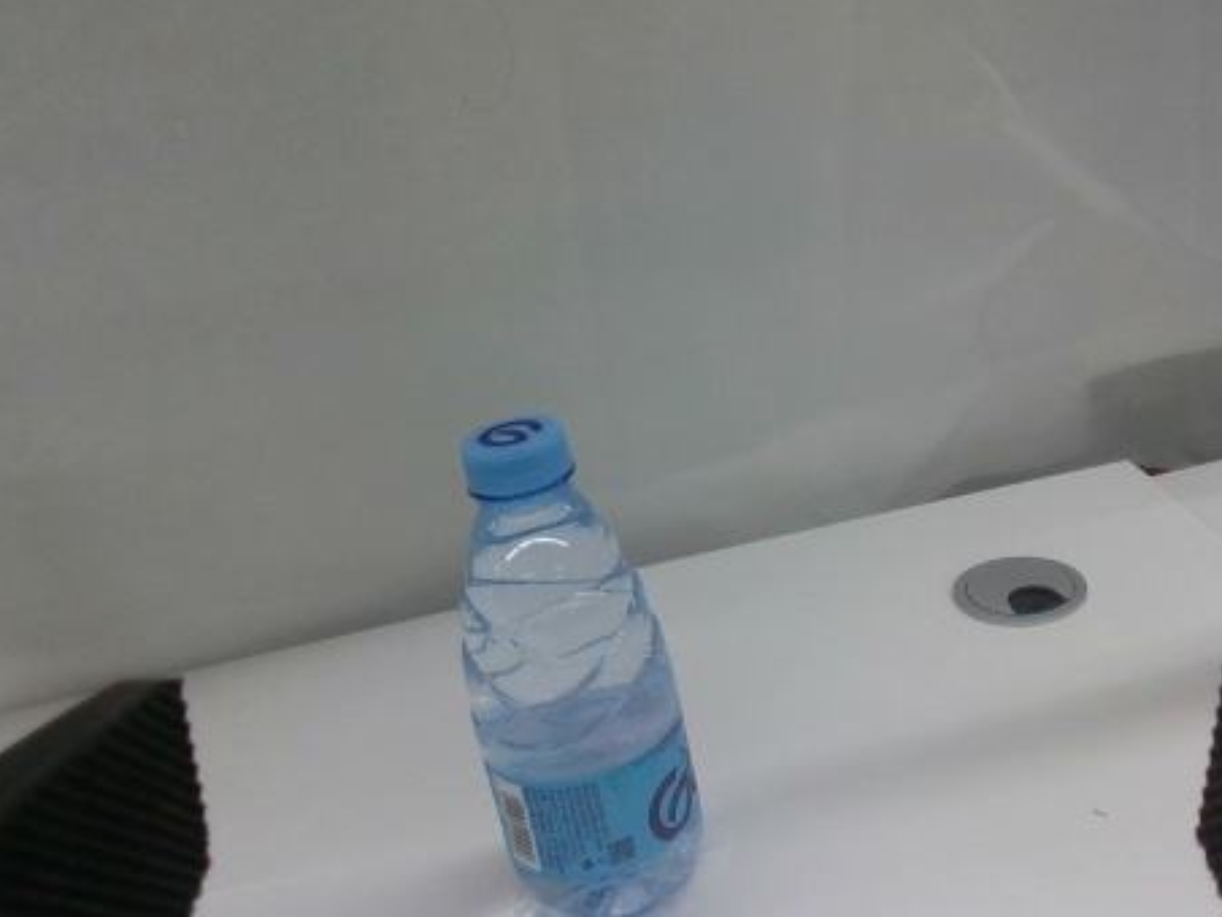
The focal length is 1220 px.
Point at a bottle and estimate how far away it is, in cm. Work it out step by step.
Position in the image: (566, 661)
Edge pixels: (469, 690), (664, 646)
Apparent size = √((664 − 469)² + (690 − 646)²) = 200 px
Real size ≈ 6.3 cm
Distance = focal length × real size / apparent size = 1220 × 6.3 / 200 = 38.4 cm
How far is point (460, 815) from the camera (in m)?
0.478
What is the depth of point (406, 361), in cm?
60.1
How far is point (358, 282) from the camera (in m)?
0.581
